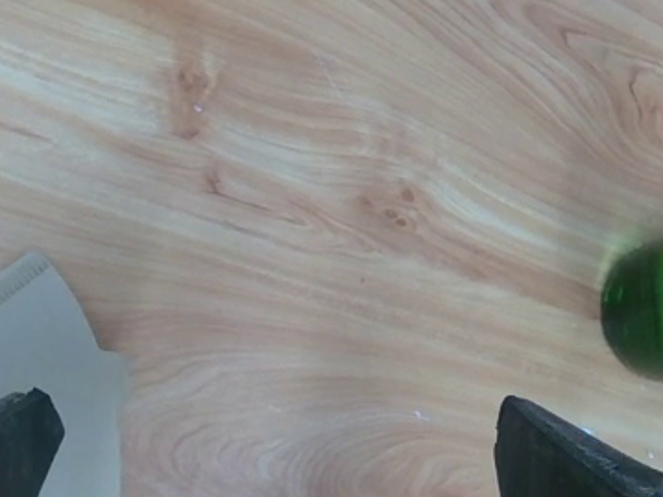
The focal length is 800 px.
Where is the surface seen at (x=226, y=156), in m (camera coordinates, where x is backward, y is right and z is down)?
(-0.287, -0.038, -0.032)

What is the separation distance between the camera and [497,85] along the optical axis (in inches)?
13.45

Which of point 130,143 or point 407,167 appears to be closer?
point 130,143

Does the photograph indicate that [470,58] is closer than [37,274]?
No

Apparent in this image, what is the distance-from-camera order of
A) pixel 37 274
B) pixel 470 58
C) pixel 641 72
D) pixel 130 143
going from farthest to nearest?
pixel 641 72, pixel 470 58, pixel 130 143, pixel 37 274

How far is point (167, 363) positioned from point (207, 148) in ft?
0.252

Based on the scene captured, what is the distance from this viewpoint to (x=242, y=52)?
295 millimetres

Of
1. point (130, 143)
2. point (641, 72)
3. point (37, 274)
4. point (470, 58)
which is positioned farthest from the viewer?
point (641, 72)

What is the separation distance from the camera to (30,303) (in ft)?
0.821

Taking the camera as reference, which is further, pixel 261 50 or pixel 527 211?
pixel 527 211

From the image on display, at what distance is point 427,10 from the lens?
1.088 feet

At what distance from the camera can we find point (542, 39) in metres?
0.354

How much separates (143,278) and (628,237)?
215 millimetres

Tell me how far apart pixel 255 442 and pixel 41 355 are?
0.261ft

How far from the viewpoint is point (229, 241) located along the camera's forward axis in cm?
28.3

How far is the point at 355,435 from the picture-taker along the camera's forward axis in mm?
293

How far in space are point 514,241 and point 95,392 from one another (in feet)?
0.586

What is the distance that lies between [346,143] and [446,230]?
0.174 ft

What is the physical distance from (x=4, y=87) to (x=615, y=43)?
0.261 m

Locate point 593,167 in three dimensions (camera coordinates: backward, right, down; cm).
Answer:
(-35.7, 11.2, -3.4)

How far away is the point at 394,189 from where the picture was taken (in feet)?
1.031

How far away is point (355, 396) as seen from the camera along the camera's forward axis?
295mm

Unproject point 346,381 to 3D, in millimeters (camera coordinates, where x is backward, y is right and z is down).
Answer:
(-295, 5, 50)
